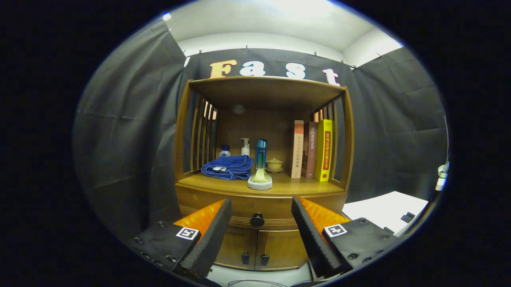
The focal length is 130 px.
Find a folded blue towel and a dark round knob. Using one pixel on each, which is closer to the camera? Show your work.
Folded blue towel: at (227, 166), depth ≈ 49.3 cm
Dark round knob: at (257, 219), depth ≈ 30.2 cm
Compare the depths: 30.2 < 49.3
Closer: dark round knob
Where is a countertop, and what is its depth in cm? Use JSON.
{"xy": [287, 183], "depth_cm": 45.5}
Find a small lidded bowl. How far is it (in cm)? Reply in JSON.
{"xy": [274, 164], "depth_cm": 63.7}
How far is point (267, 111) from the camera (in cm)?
73.0
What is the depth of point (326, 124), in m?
0.476
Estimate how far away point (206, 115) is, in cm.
56.9
